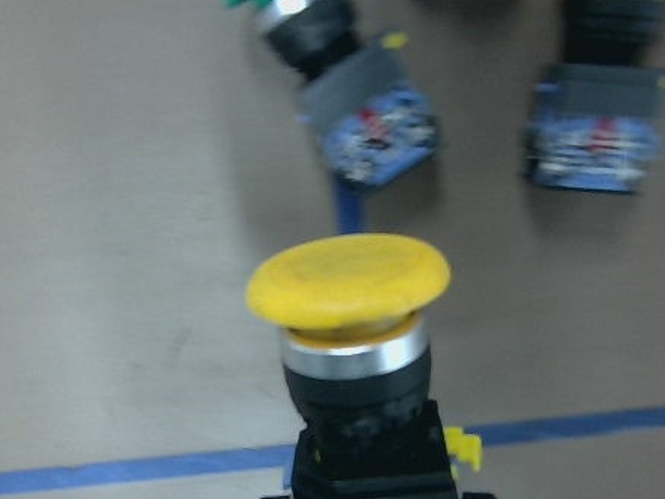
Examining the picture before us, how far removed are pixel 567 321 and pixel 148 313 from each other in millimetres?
158

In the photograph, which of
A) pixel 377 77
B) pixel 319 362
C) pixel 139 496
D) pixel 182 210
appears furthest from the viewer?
pixel 139 496

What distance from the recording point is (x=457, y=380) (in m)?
0.27

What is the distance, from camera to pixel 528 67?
0.25 metres

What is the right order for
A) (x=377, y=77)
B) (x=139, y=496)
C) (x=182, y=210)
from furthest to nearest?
(x=139, y=496)
(x=182, y=210)
(x=377, y=77)

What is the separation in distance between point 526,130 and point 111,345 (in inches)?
6.73

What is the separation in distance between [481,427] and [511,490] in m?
0.03

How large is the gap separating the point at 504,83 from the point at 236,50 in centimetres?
9.3

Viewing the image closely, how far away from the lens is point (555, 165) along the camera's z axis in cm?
22.5

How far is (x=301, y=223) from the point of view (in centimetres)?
25.6

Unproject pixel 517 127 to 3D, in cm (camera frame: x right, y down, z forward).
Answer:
(6.5, -4.3, 25.1)

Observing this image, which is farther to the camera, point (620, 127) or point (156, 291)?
point (156, 291)

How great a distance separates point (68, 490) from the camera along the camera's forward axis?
27.5cm

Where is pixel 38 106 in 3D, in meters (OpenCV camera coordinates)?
(-0.102, -0.050, 0.245)

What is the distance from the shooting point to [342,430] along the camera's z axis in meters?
0.13

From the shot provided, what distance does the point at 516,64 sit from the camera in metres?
0.25

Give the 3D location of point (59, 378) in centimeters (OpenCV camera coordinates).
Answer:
(-10.5, 5.0, 26.5)

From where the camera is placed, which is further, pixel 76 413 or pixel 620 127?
pixel 76 413

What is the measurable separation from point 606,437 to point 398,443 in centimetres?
17.5

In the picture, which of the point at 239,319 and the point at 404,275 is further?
the point at 239,319

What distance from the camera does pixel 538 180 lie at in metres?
0.23

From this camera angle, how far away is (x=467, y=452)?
0.16 meters

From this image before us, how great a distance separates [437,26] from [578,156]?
0.214 ft
